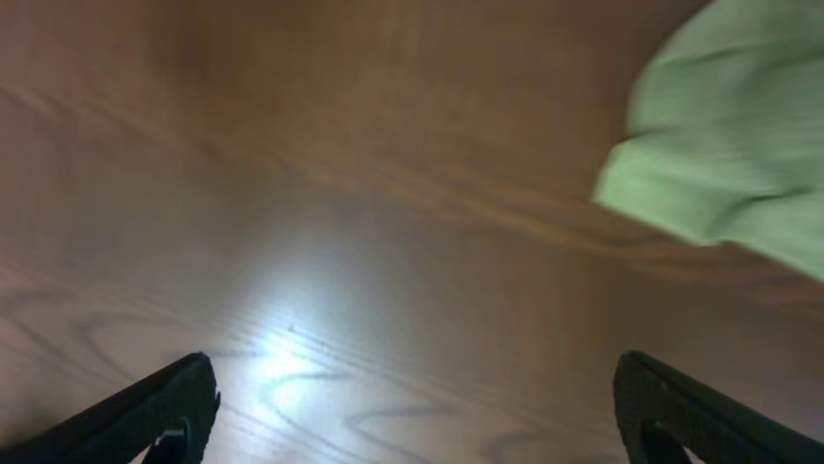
Sideways distance, fingertips to the cloth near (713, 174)? Answer in a sentence. -> The arm's lateral step to align the jaws with the cloth is 24.9 cm to the right.
Report the depth value at the cloth. Answer in a sentence. -> Seen from the camera, the cloth lies at a depth of 34.0 cm.
